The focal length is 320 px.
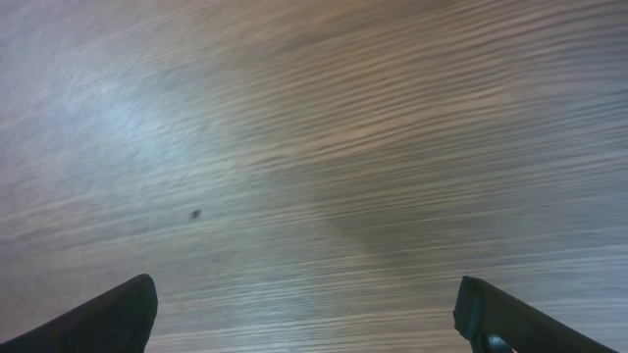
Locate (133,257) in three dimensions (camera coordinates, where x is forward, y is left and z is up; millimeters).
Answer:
(180, 101, -46)

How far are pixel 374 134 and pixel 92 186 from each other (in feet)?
0.506

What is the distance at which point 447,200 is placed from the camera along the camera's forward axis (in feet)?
0.476

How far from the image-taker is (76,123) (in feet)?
0.551

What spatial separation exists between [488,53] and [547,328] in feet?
0.355

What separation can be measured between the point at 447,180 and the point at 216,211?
11.4cm

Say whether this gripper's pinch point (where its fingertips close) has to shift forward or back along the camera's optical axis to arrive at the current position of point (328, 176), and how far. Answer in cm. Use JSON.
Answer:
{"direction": "forward", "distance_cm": 5.7}

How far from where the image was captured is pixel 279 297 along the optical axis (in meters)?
0.170

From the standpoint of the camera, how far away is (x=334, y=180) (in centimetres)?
15.2

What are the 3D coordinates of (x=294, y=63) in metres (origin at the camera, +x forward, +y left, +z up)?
(0.144, 0.007, 0.051)

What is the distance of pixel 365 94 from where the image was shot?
0.141m

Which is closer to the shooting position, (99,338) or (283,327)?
(99,338)

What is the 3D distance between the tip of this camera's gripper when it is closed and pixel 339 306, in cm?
7.9

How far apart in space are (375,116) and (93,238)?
0.560 feet

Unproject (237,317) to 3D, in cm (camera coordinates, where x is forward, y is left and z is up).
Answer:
(17.6, 4.1, -7.9)

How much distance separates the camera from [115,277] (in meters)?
0.185

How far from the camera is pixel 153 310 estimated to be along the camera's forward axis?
3.68 inches

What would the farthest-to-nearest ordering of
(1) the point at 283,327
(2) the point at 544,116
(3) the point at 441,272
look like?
1. (1) the point at 283,327
2. (3) the point at 441,272
3. (2) the point at 544,116

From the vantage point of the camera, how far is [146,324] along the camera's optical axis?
89 millimetres

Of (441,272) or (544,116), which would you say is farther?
(441,272)

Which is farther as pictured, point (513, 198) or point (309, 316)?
point (309, 316)

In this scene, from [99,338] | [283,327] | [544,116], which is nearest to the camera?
[99,338]

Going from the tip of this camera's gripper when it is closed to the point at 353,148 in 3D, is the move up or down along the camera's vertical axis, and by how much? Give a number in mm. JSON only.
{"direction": "up", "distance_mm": 47}

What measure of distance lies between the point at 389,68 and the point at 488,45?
4.0 cm

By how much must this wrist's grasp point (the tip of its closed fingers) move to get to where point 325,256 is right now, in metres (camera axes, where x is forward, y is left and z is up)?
(0.066, -0.007, -0.006)

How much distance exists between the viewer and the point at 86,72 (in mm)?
161

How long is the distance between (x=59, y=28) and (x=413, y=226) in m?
0.201
